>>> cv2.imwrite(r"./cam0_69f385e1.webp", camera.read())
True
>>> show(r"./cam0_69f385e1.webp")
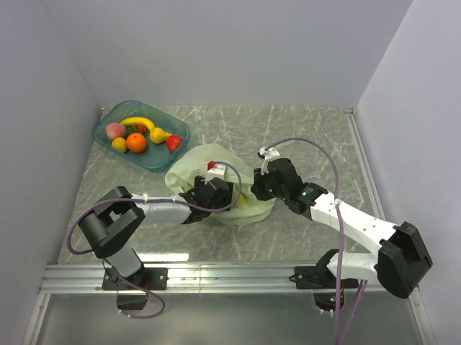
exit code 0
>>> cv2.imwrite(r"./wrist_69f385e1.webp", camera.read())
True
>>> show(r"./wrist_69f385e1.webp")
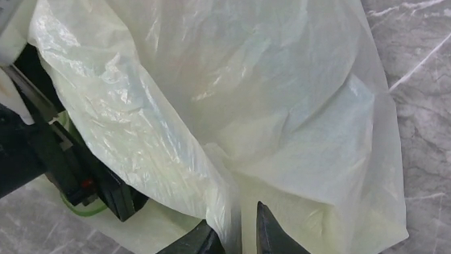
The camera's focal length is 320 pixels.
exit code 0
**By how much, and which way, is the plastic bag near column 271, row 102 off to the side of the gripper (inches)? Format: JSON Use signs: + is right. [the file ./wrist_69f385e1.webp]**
{"right_in": 0.7}

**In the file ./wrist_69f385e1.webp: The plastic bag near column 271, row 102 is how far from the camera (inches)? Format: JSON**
{"result_in": 9.3}

